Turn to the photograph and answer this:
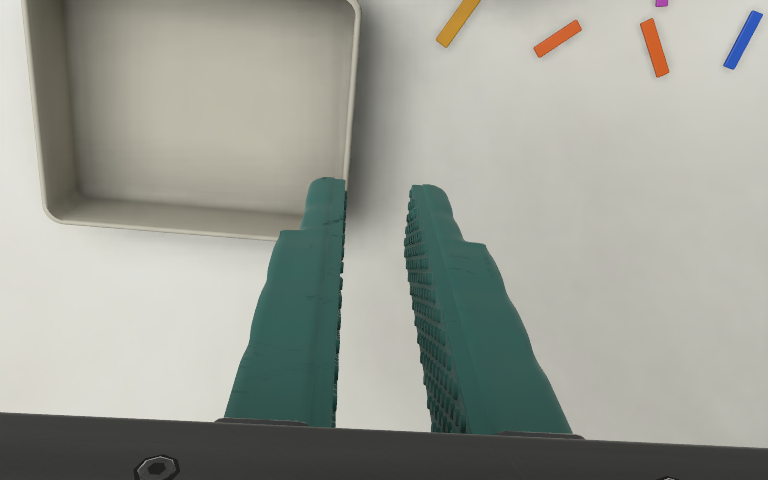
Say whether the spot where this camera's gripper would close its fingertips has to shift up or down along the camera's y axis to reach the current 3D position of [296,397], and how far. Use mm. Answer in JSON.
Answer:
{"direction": "down", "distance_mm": 32}

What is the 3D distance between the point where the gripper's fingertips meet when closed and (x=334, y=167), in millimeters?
173

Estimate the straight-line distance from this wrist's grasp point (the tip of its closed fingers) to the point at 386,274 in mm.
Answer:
200

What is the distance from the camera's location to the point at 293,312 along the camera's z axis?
12.3 centimetres

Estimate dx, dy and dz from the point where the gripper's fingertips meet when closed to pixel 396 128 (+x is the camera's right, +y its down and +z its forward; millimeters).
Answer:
(10, -57, 163)

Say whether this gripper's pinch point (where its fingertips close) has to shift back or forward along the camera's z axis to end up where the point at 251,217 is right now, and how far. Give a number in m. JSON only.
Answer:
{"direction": "forward", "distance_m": 0.162}

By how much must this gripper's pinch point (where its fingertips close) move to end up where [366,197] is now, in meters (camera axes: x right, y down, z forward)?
(-0.008, -0.018, 0.178)

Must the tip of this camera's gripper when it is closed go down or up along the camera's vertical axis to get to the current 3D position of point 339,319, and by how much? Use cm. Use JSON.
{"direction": "down", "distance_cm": 2.4}

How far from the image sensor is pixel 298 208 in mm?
384

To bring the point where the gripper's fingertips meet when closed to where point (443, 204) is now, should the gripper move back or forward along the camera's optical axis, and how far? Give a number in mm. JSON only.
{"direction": "back", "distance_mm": 20}

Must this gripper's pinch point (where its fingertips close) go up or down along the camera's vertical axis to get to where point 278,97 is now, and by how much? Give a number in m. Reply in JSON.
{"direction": "up", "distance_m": 0.073}

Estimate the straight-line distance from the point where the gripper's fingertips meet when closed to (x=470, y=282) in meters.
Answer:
0.072

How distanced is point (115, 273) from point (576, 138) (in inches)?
11.60

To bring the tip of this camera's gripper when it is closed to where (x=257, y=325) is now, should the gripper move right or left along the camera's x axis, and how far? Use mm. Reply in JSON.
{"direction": "left", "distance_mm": 21}

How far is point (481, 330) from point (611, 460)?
0.154ft

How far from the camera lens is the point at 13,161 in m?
0.373

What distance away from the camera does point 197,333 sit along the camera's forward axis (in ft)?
1.372

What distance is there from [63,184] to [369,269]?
0.183 m

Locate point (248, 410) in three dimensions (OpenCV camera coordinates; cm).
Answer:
(-2.0, 2.6, 9.6)

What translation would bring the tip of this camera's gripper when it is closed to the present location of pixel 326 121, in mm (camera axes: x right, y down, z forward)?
(-30, -60, 158)
